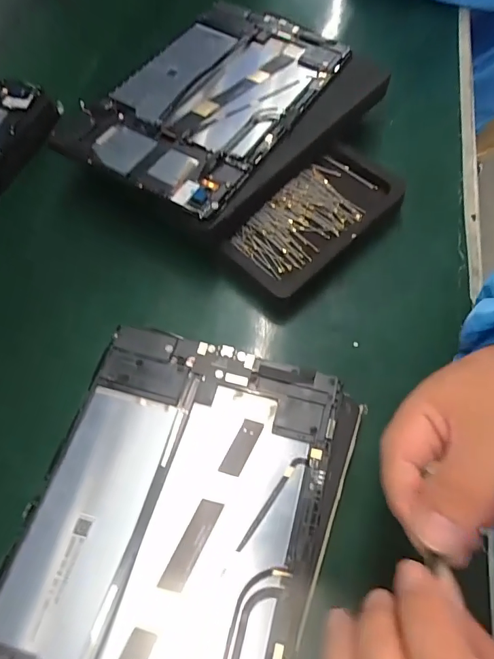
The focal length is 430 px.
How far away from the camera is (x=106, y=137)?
1.110 ft

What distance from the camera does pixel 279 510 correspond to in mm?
235

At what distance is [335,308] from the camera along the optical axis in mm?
320

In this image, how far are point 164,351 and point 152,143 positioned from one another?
0.171 metres

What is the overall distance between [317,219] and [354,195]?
4.5 centimetres

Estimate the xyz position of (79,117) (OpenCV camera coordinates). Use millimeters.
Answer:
(-129, -165, 343)

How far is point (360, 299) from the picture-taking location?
1.062 feet

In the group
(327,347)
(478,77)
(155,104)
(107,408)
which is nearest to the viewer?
(107,408)

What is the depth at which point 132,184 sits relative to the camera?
12.48 inches

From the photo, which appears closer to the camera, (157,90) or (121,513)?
(121,513)

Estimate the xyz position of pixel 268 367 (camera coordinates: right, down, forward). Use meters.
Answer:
(0.013, 0.024, 0.271)

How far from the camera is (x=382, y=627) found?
15.8cm

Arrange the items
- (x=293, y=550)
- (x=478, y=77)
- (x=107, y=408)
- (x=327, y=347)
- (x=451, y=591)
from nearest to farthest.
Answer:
(x=451, y=591)
(x=293, y=550)
(x=107, y=408)
(x=327, y=347)
(x=478, y=77)

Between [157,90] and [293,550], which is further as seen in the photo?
[157,90]

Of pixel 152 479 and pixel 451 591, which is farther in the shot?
pixel 152 479

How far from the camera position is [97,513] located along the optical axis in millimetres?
236

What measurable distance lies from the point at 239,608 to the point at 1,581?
0.120 meters

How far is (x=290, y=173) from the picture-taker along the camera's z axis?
1.131 feet

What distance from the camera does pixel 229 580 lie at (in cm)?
22.1

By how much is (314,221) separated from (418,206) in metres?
0.099

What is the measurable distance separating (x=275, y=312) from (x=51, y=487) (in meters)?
0.181

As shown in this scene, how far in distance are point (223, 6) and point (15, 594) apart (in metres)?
0.490

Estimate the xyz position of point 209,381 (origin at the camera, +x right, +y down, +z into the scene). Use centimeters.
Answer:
(-2.3, 3.2, 26.7)
